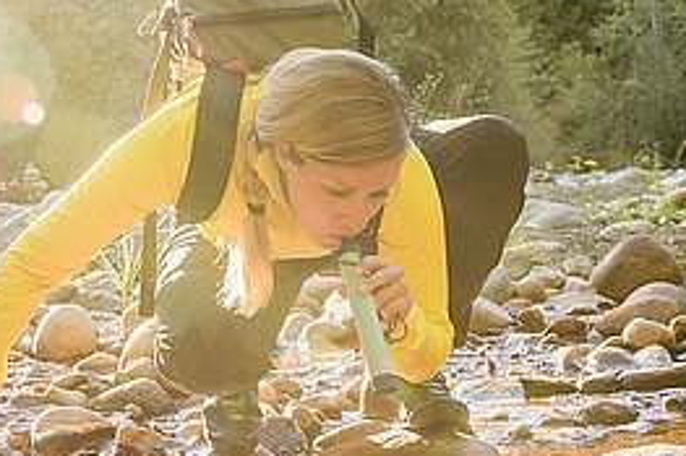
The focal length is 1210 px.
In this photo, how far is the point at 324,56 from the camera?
2643 mm

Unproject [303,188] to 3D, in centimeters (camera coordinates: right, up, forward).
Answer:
(-9, 9, 265)

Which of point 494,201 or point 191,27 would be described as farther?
point 494,201

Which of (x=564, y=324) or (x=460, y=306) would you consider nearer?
(x=460, y=306)

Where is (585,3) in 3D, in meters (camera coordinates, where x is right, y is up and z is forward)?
(5.64, 5.27, 29.33)

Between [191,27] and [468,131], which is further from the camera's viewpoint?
[468,131]

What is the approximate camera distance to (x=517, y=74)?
64.3 feet

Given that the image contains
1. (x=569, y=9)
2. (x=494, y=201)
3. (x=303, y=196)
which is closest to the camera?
(x=303, y=196)

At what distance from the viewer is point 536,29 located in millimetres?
27741

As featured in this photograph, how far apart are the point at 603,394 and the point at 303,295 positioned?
2281mm

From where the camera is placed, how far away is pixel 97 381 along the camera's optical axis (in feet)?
14.7

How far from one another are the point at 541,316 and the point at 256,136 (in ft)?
9.91

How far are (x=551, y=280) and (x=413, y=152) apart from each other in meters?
3.53

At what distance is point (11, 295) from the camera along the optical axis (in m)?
2.74

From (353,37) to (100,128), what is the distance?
433 inches

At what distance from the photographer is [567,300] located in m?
5.98

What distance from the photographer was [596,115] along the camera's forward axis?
22.2 meters

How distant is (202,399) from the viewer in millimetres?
4291

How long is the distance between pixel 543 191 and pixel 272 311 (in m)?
8.21

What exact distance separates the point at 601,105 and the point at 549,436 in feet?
63.1

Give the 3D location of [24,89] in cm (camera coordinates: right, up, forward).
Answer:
(-383, 167, 1430)

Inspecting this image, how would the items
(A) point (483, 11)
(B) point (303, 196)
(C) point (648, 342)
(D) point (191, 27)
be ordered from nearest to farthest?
(B) point (303, 196)
(D) point (191, 27)
(C) point (648, 342)
(A) point (483, 11)

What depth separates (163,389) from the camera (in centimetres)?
428
